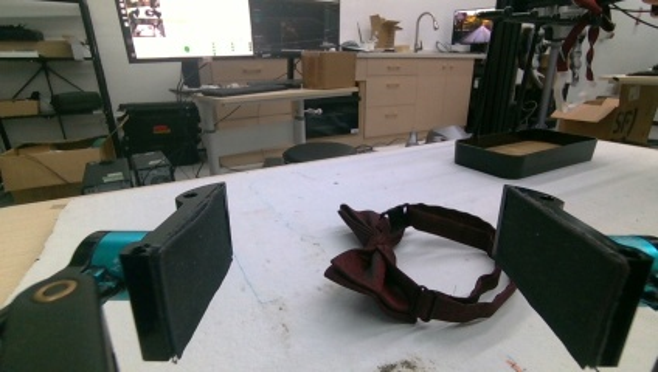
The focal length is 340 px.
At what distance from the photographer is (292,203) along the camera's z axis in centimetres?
34.3

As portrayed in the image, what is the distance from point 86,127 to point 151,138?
57.4 centimetres

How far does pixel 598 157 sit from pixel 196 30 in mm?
1594

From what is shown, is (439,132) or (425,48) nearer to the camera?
(439,132)

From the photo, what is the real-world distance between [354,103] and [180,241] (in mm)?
2956

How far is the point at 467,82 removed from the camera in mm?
3262

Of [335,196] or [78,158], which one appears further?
[78,158]

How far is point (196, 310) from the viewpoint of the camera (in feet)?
0.24

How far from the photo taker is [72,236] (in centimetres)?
28.4

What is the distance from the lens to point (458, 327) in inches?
7.17

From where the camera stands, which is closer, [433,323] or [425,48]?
[433,323]

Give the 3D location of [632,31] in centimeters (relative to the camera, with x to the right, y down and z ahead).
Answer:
(278.3, -141.8, 307.9)

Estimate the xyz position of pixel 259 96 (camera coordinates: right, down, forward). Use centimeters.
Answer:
(-29.4, -37.8, 142.8)

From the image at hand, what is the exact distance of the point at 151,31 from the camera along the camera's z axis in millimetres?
1418

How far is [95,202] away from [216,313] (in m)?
0.25

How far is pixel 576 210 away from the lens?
0.32 meters

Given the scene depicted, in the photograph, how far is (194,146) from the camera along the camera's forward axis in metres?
2.46
